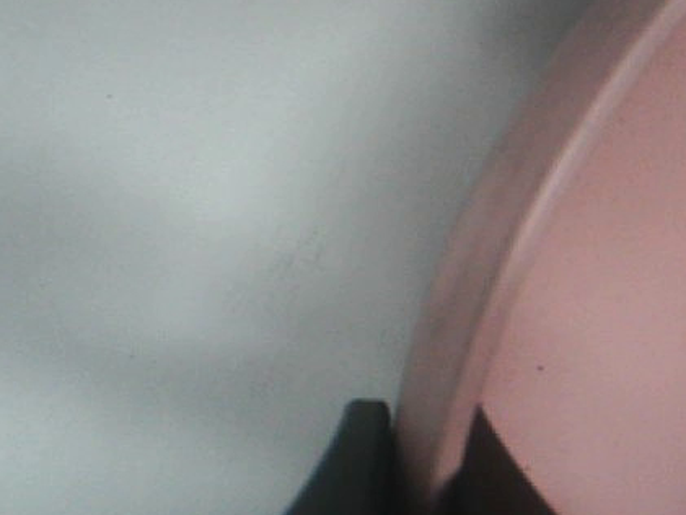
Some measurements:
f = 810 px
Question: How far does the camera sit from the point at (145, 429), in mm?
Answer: Roughly 194 millimeters from the viewpoint.

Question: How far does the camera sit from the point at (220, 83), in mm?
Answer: Roughly 178 millimeters from the viewpoint.

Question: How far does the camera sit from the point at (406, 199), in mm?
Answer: Roughly 204 millimeters from the viewpoint.

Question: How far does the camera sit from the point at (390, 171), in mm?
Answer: Roughly 200 millimeters from the viewpoint.

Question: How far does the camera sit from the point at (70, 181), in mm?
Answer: Roughly 172 millimeters from the viewpoint.

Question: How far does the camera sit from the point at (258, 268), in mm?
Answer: Roughly 194 millimeters from the viewpoint.

